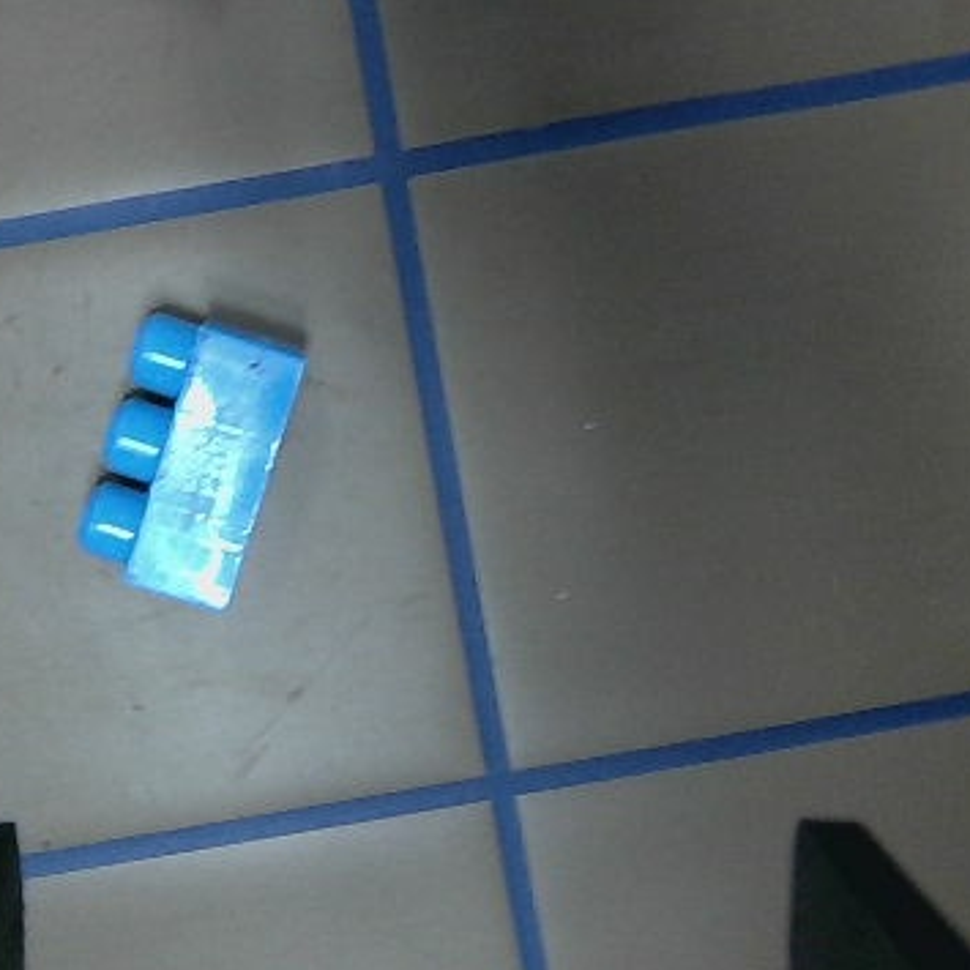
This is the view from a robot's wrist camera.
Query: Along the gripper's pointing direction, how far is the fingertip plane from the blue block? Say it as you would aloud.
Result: eleven inches
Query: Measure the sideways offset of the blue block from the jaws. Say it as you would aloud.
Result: left by two inches
